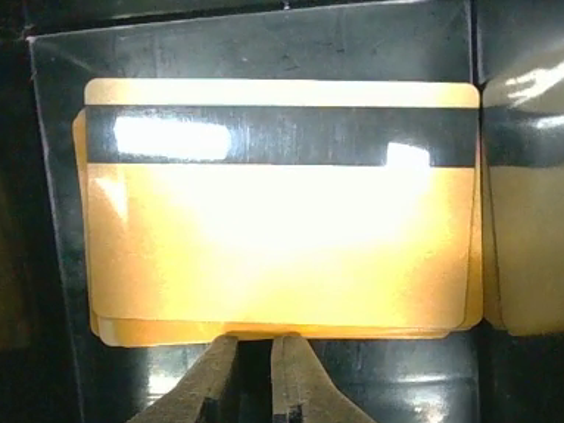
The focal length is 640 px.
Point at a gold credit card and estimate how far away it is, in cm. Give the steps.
Pixel: (280, 192)
Opposite edges: (85, 213), (478, 202)
Span in the image = sqrt((478 - 85)^2 + (213 - 202)^2) = 393 px
Actual span: about 8.8 cm
Depth = focal length * actual span / span in the image = 640 * 8.8 / 393 = 14.3 cm
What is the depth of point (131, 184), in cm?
14.3
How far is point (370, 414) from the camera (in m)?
0.151
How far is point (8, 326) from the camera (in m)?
0.130
